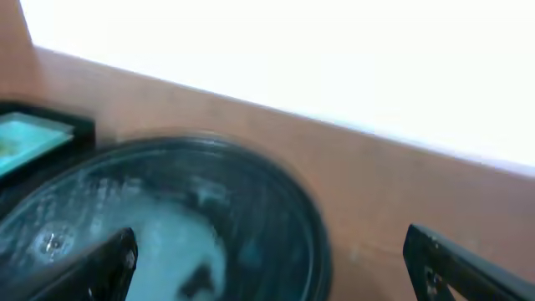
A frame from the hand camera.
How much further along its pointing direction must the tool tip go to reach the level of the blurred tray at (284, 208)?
20.3 cm.
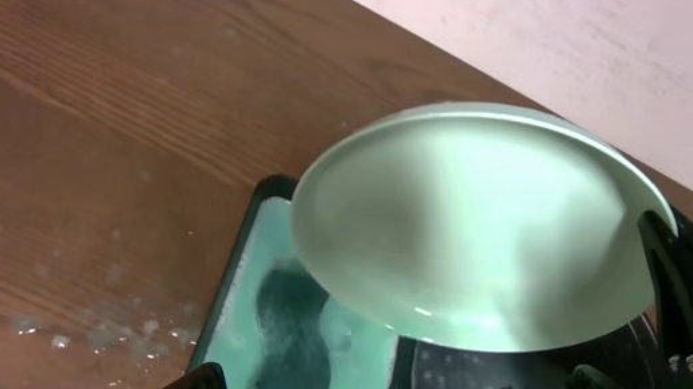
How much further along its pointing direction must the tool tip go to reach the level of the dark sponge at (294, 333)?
25.7 cm.
